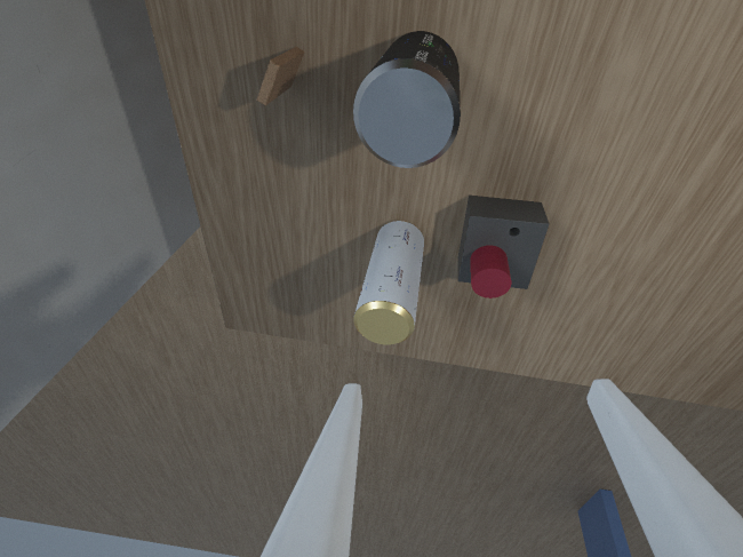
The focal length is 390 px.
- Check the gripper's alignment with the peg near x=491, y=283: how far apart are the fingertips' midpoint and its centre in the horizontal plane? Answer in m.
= 0.141
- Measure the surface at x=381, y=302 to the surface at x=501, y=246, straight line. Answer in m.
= 0.138
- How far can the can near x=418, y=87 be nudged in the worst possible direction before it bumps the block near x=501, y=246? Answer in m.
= 0.091
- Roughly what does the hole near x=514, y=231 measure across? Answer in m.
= 0.010
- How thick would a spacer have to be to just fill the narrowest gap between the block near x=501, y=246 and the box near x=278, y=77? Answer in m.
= 0.196
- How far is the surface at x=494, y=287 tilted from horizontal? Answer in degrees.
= 0
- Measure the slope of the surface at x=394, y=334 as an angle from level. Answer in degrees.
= 0
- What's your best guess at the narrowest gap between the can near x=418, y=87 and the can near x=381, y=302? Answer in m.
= 0.114
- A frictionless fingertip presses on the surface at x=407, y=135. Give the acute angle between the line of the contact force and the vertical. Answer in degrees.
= 0
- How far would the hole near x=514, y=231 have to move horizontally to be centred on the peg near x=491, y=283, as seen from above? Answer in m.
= 0.041
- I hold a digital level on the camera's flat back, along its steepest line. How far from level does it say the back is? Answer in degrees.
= 42
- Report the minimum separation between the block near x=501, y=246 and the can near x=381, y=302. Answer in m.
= 0.040
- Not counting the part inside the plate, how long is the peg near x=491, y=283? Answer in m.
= 0.036
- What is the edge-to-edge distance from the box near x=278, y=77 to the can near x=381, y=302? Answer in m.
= 0.161
